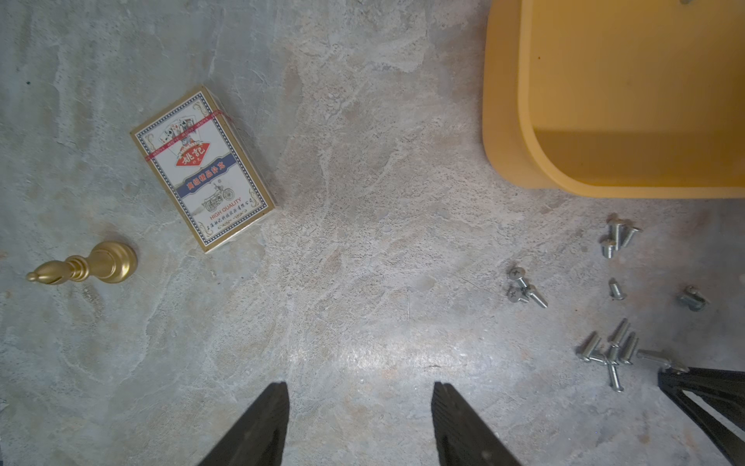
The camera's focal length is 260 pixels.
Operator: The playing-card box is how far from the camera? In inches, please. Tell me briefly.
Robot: 6.8 inches.
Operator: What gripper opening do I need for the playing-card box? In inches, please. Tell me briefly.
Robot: I'd say 2.3 inches.
